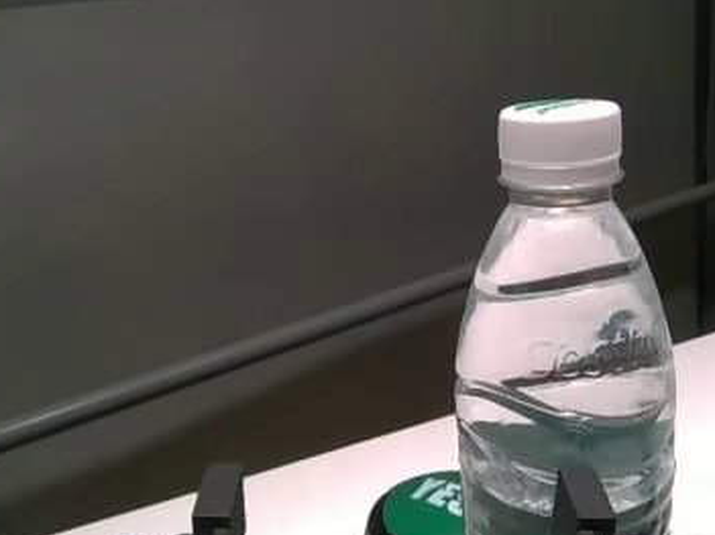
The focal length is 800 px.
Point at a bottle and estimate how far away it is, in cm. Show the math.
Location: (565, 383)
Edges: (457, 381), (673, 381)
Size in the image = 673 - 457 = 216 px
True size ≈ 6.0 cm
Depth = focal length · true size / size in the image = 800 · 6.0 / 216 = 22.2 cm
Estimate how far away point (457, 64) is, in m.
1.012
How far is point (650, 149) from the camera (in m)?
1.264
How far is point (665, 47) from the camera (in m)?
1.227
